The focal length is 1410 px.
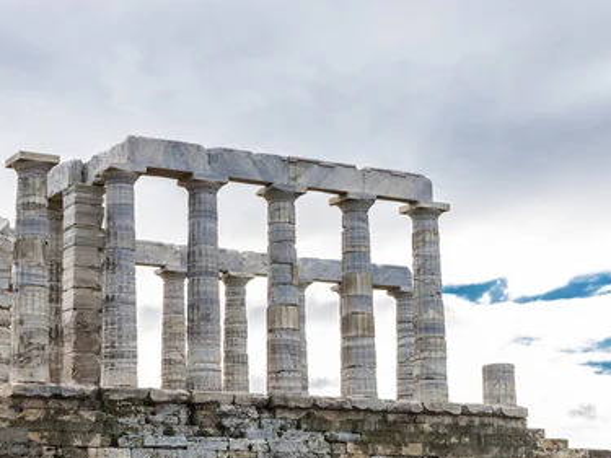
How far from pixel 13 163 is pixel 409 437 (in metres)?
12.1

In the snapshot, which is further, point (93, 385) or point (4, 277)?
point (4, 277)

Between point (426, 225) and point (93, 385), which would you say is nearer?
point (93, 385)

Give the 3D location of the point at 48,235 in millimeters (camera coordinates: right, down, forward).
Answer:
(-6686, 169, 36636)

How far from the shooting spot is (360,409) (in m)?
35.0

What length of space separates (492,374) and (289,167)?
844 cm

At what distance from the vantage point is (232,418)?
33.3 meters

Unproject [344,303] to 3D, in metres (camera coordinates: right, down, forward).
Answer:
(1.08, 2.06, 38.85)

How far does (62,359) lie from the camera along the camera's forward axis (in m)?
36.7

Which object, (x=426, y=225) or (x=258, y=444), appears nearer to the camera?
(x=258, y=444)

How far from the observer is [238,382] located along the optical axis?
44172 millimetres

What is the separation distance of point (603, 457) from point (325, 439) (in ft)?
29.0

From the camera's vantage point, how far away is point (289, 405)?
33978 millimetres

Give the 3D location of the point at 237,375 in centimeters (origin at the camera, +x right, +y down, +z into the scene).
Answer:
(-215, 462, 4436)

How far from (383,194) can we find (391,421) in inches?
271

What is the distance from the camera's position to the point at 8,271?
1603 inches

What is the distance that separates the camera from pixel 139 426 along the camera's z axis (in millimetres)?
32005

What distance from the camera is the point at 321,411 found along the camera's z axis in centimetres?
3464

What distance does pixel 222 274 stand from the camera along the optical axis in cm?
4583

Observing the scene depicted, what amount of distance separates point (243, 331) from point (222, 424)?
1266 cm

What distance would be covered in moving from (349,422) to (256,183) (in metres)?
6.88
